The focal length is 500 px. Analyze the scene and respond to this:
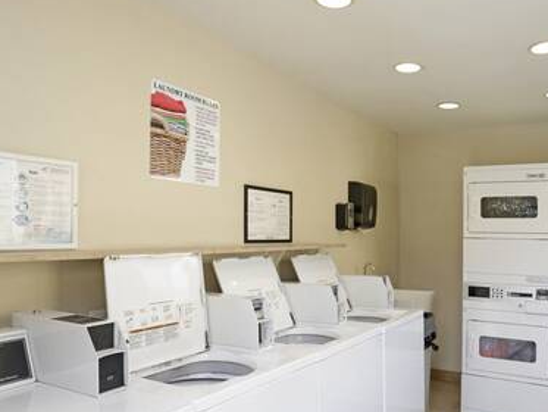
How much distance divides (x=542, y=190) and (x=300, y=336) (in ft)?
7.15

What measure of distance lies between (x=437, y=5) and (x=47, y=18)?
156cm

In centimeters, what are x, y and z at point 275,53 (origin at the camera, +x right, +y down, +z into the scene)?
(2, -85, 288)

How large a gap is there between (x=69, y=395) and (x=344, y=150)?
282 cm

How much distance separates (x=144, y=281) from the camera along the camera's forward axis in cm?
203

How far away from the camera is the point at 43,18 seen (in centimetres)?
193

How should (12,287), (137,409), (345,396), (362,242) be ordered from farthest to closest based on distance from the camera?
(362,242)
(345,396)
(12,287)
(137,409)

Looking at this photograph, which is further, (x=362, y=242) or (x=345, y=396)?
(x=362, y=242)

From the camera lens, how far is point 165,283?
82.4 inches

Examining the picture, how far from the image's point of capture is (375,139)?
14.6ft

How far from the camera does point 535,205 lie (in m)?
3.49

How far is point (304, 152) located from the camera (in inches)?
134

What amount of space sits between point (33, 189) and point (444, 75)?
2415 mm

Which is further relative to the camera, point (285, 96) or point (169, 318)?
point (285, 96)

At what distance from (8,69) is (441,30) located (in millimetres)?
1871

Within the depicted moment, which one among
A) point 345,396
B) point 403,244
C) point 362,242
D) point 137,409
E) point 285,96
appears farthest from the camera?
point 403,244

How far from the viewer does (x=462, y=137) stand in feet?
15.1

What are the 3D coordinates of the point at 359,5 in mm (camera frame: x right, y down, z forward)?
(386, -886, 2236)

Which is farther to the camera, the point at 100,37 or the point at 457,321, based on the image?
the point at 457,321

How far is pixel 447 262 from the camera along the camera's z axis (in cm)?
460

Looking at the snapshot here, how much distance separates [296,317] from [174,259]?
35.5 inches

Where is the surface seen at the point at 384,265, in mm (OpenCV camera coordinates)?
(1027, 552, 4484)

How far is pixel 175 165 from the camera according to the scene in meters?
2.42
